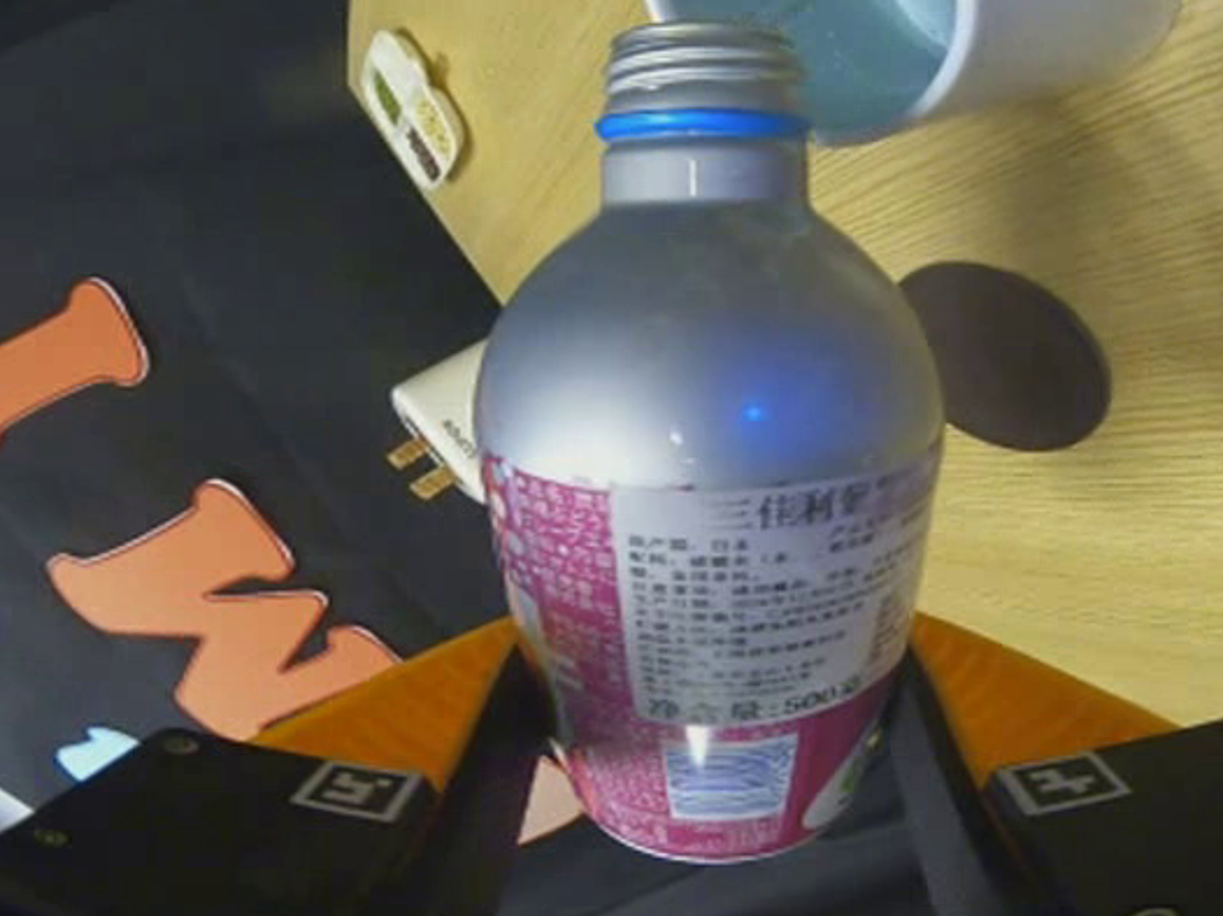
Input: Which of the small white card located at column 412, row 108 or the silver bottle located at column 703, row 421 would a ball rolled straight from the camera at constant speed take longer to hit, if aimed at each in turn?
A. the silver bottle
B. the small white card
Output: B
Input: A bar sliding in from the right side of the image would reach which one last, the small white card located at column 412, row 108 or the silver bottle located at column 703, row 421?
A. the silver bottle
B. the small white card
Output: B
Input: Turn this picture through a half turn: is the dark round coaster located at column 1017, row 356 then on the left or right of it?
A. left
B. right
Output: A
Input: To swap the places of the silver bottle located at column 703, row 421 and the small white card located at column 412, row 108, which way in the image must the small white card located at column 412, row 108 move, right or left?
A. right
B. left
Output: A
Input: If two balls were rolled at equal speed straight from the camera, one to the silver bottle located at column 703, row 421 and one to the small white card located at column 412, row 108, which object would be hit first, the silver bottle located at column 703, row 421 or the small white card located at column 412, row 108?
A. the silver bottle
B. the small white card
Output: A
